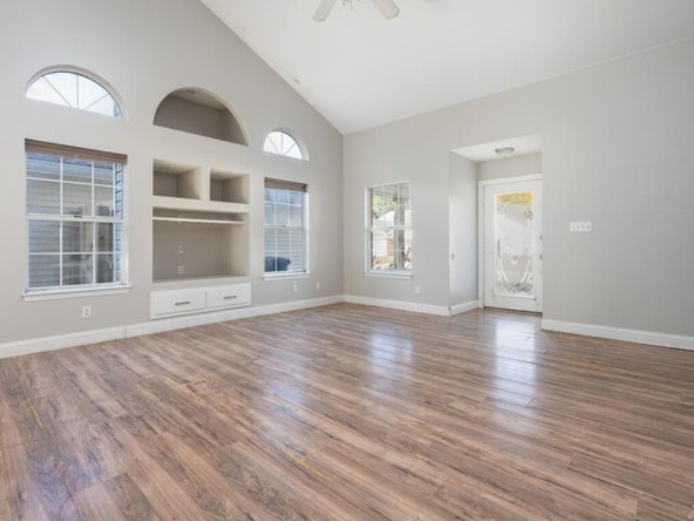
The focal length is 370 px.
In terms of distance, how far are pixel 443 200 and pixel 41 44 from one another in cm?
534

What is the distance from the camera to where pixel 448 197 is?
588 centimetres

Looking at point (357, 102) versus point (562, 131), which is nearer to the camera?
point (562, 131)

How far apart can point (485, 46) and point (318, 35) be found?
7.17ft

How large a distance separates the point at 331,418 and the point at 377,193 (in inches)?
198

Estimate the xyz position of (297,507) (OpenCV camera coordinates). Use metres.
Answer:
(-0.21, 1.03, 1.56)

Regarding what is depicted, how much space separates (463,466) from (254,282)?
4.40m

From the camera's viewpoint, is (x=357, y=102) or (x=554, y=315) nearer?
(x=554, y=315)

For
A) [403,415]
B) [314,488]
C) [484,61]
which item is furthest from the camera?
[484,61]

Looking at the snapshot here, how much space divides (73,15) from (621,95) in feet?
20.2

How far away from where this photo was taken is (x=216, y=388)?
9.36ft

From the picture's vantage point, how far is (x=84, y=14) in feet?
13.0

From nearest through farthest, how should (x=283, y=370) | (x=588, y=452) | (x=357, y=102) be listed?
(x=588, y=452) → (x=283, y=370) → (x=357, y=102)

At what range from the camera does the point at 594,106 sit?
454cm

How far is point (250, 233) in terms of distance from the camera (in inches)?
222

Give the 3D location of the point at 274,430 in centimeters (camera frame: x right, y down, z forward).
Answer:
(-44, 101, 221)

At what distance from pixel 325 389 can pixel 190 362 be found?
147cm

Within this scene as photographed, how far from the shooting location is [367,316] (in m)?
5.76

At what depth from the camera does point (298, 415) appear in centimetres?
242

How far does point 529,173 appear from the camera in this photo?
6103mm

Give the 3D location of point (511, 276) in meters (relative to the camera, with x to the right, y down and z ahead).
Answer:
(2.74, 0.28, 6.43)

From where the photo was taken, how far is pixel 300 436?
7.06 feet
